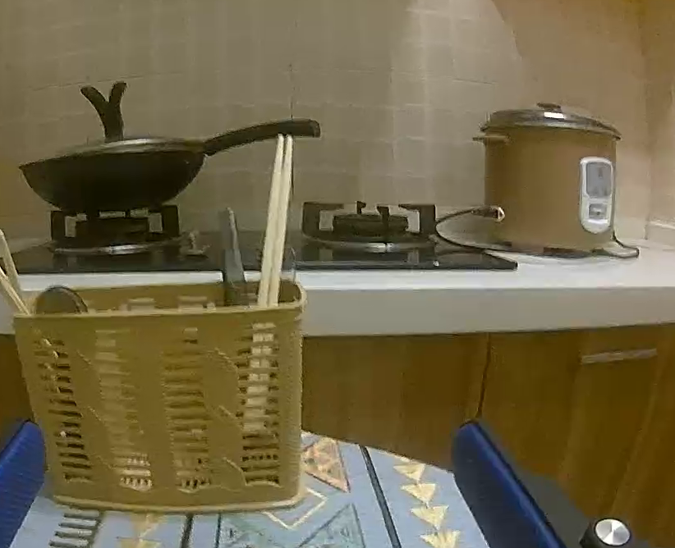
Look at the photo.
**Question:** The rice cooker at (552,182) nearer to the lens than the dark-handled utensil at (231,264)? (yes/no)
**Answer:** no

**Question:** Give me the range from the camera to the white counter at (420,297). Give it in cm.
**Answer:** roughly 51.5 centimeters

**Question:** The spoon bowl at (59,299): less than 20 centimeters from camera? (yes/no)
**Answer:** no

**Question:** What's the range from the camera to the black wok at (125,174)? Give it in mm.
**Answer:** roughly 656 millimeters

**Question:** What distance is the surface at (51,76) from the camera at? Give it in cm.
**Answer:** roughly 94.2 centimeters

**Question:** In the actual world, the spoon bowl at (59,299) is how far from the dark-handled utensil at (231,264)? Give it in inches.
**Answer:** roughly 4.8 inches

